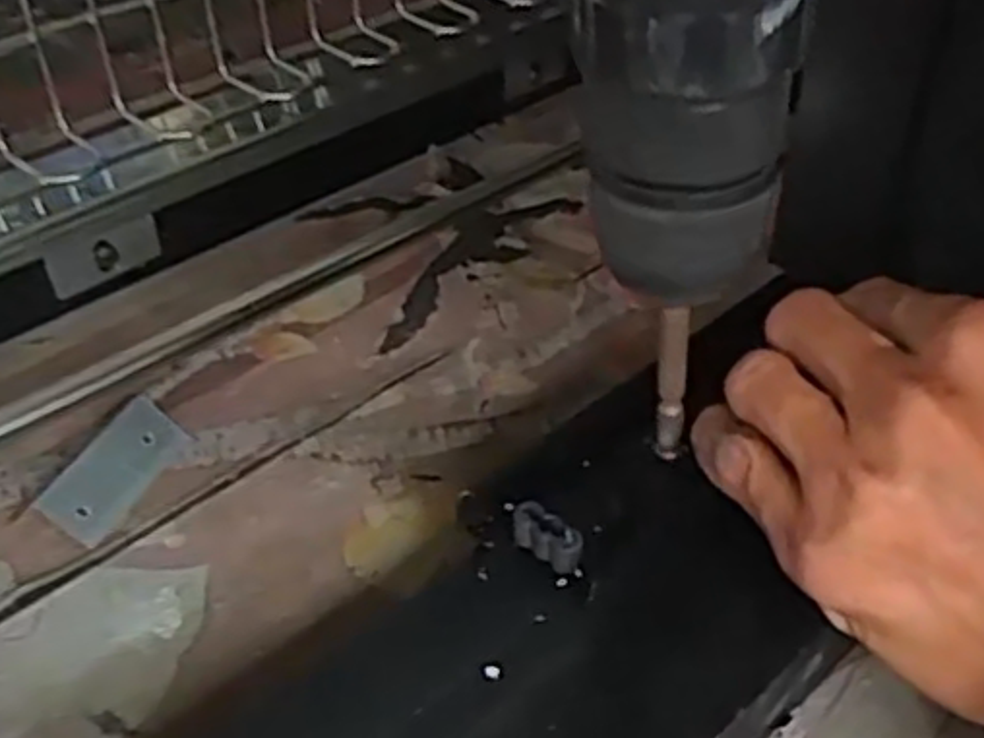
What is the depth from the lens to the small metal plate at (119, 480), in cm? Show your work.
Edges: (168, 416), (59, 529)
Physical span parallel to the image plane ≈ 4.4 cm
Span in pixels = √((168 - 59)² + (529 - 416)²) = 157 px
Focal length ≈ 1120 px
Distance from the camera = focal length · physical span / span in pixels = 1120 · 4.4 / 157 = 31.4 cm
